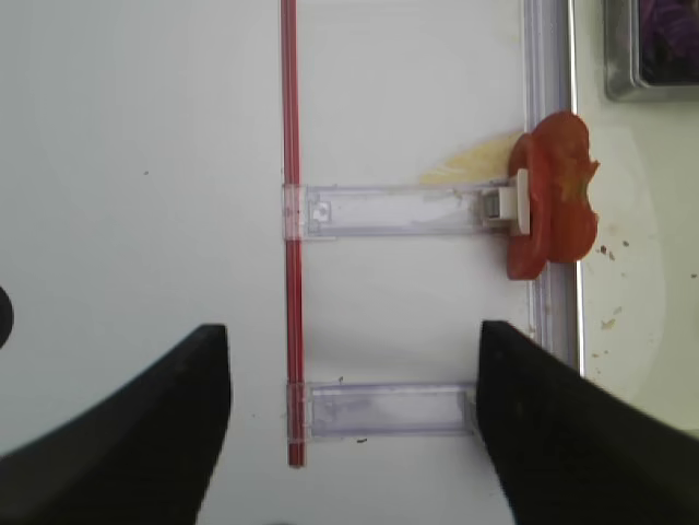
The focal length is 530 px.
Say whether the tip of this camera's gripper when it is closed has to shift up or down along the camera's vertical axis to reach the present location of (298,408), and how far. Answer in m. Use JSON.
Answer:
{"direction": "down", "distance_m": 0.089}

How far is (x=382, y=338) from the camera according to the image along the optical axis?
0.365 metres

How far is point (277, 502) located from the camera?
366 millimetres

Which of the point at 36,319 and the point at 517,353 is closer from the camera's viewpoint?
the point at 517,353

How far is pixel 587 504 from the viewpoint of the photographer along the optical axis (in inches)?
2.78

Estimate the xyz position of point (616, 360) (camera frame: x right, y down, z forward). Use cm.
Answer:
(17.8, 8.2, 36.1)

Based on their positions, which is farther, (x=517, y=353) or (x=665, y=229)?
(x=665, y=229)

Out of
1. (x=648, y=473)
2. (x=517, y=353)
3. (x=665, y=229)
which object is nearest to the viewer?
(x=648, y=473)

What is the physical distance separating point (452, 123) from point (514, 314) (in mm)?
137

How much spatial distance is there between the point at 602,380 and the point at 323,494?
0.665 feet

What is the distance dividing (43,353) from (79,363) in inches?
1.01

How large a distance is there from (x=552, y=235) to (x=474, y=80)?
121 millimetres

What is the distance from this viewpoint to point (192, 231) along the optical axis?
368 mm

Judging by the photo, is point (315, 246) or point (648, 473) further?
point (315, 246)

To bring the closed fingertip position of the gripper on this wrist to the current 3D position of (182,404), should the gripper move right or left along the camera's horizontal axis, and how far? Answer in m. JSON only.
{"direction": "left", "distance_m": 0.029}

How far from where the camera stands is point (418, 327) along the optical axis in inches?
14.37

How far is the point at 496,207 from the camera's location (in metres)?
0.328

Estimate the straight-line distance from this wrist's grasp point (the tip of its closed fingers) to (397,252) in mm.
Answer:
247

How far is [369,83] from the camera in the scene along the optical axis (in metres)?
0.367

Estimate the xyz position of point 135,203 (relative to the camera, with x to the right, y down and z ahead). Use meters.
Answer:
(-0.147, -0.023, 0.369)

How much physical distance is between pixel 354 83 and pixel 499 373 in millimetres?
295

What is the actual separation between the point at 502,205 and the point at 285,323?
163 millimetres

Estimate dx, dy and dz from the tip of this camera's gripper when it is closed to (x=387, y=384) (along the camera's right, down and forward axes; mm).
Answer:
(24, 72, 244)

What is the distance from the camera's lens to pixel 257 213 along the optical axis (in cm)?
36.7

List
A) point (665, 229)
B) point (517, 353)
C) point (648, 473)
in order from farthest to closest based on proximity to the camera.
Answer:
point (665, 229), point (517, 353), point (648, 473)

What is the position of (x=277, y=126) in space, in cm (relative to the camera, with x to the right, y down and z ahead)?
(-5.0, -7.6, 36.8)

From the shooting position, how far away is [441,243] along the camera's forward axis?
36.5 centimetres
